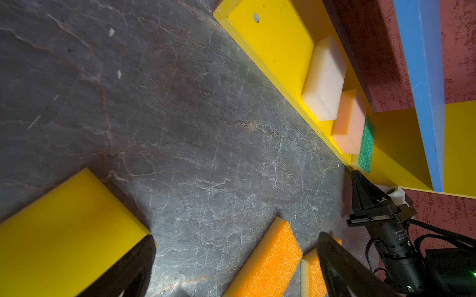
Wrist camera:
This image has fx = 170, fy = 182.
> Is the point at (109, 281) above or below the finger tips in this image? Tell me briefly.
In the image, the point at (109, 281) is below the finger tips.
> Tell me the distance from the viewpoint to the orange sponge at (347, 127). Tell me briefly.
Somewhere near 0.305 m.
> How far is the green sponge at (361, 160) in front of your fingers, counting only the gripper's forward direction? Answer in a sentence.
It's 0.260 m.
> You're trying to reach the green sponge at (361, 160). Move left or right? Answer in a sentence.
That's right.
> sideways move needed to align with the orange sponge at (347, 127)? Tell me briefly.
Close to 0.207 m to the right.
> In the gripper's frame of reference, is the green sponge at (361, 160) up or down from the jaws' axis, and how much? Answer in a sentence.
Shift 0.105 m down.
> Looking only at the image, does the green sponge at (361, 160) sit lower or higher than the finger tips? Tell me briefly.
In the image, the green sponge at (361, 160) appears higher than the finger tips.
